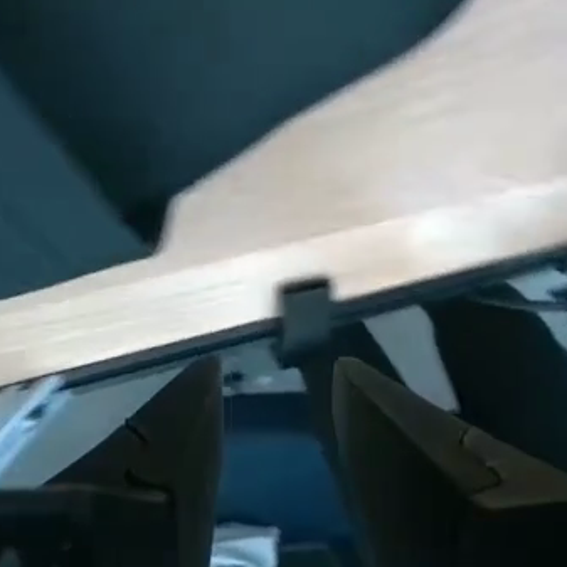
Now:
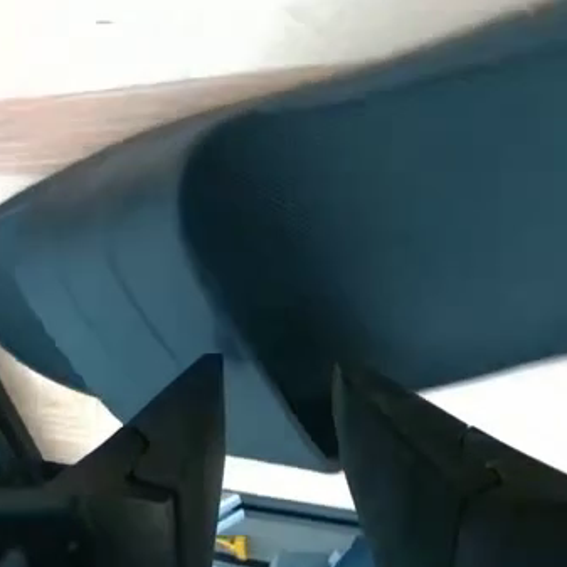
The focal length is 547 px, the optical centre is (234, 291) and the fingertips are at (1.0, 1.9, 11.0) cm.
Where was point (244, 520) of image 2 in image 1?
[71, 399]
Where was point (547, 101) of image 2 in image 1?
out of view
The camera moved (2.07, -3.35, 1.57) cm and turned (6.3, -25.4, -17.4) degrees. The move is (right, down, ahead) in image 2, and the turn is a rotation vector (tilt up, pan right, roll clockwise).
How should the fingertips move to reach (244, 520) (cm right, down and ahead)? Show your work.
In image 1: (71, 399)
Lens distortion: small
With the camera's turn undone = (71, 399) rotated by (-6.3, 25.4, 17.4) degrees = (281, 440)
Disparity in y = 440 - 520 = -80 px
Pixels from centre = 440 - 291 = 149 px
Depth = (focal length × move down - pixels from centre × move ahead) / disparity = (547 × (-3.35) - 149 × 1.57) / (-80) = (-1832.45 - 233.93) / (-80) = -2066.38 / (-80) = 25.8 cm
Right of the camera = (x - centre x) × depth / focal length = (244 - 234) × 25.8 / 547 = 0.5 cm
Down from the camera = (y - centre y) × depth / focal length = (520 - 291) × 25.8 / 547 = 10.8 cm
From the fingertips = (right, down, depth) - fingertips = (0.5, 10.8, 25.8) - (1.0, 1.9, 11.0) = (-0.5, 8.9, 14.8) cm
Is that point where the fingertips would close? no
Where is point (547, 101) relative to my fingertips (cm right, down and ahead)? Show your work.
In image 1: out of view, so can't triangulate
Depth ≈ 12.2 cm
Right of the camera = (x - centre x) × depth / focal length = (547 - 234) × 12.2 / 547 = 7.0 cm
Down from the camera = (y - centre y) × depth / focal length = (101 - 291) × 12.2 / 547 = -4.2 cm
From the fingertips = (right, down, depth) - fingertips = (7.0, -4.2, 12.2) - (1.0, 1.9, 11.0) = (6.0, -6.1, 1.2) cm
Is that point where the fingertips would close? no
